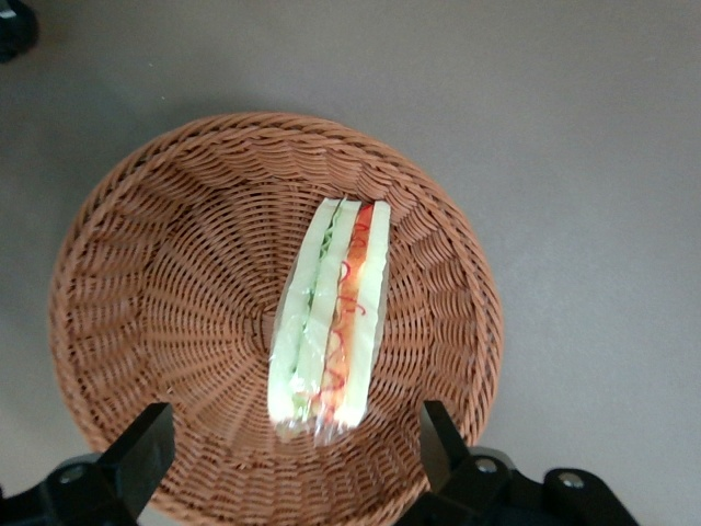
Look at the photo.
Could you tell me how far apart the sandwich near (332, 311) and the basket near (142, 275) really are (millimetres)?

165 mm

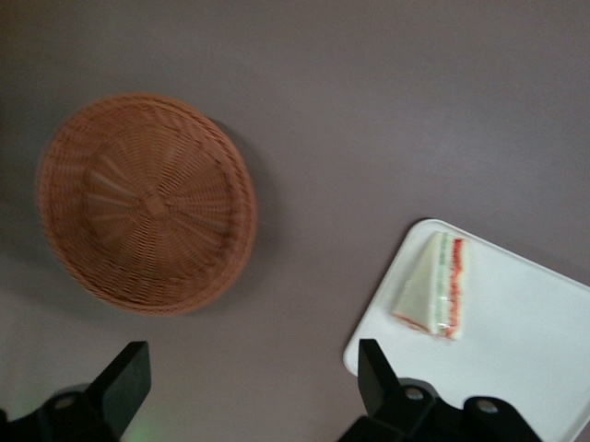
Could you tell me how far apart the basket near (147, 203) and the sandwich near (433, 285) really are (millimetres)?

423 mm

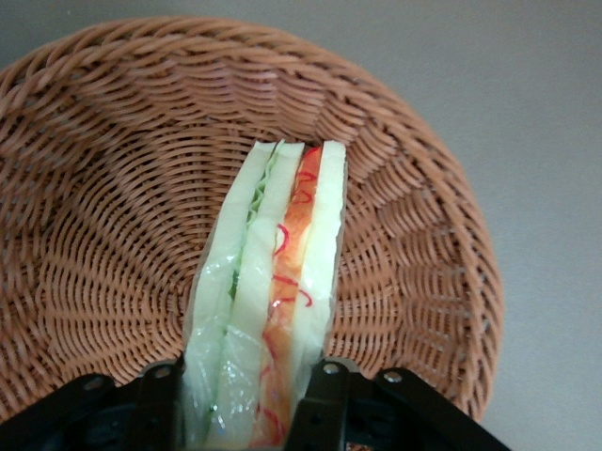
Could you tell me how far apart the sandwich near (268, 282) and the basket near (114, 225) really are (millimetres)?

124 mm

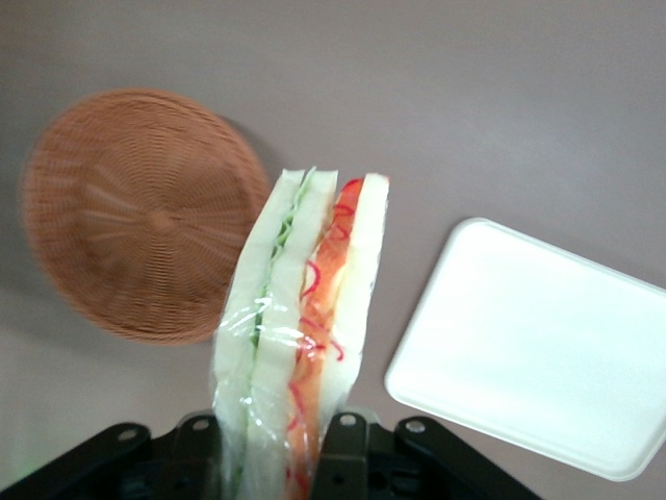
Could you tell me how far apart the tray near (541, 349) and the basket near (141, 215) really are (millimetres)?

539 mm

